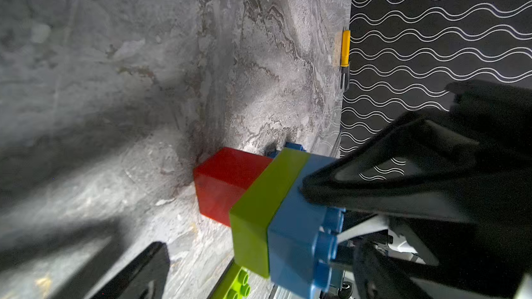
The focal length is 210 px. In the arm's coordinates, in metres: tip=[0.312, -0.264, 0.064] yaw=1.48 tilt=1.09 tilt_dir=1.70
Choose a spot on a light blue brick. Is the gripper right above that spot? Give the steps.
Light blue brick: pixel (294, 243)
Where the gripper would land: (261, 254)
Offset right in the picture: about 0.002 m
Offset up in the picture: about 0.010 m
Picture right, in the arm's axes = (cos(yaw), sin(yaw)) = (cos(1.48), sin(1.48)) = (0.091, 0.996)
Picture up, in the arm's axes = (-sin(yaw), cos(yaw)) = (-0.996, 0.091)
Move = offset right * picture right + offset up * picture up = 0.002 * (0.091, 0.996) + 0.010 * (-0.996, 0.091) = (-0.010, 0.003) m
Target = tip + move = (0.312, -0.264) + (-0.010, 0.003) = (0.302, -0.261) m
Distance to move = sqrt((-0.010)^2 + 0.003^2) = 0.010 m
Lined up (within 0.02 m)? 0.010 < 0.02, so yes
